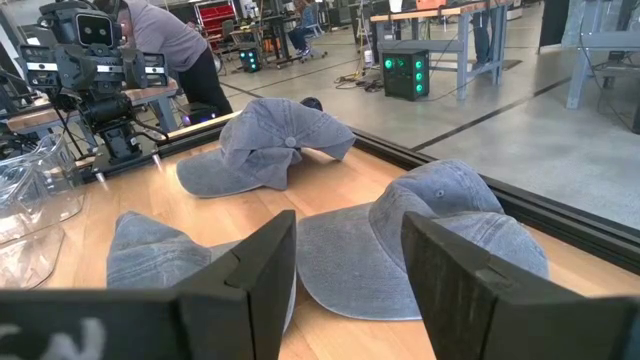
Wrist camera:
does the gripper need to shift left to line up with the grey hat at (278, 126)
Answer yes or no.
yes
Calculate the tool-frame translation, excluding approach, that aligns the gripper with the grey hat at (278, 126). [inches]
2.8 inches to the left, 1.6 inches down
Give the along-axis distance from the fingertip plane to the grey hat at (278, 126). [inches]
about 15.0 inches
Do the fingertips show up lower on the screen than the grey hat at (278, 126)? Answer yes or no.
yes
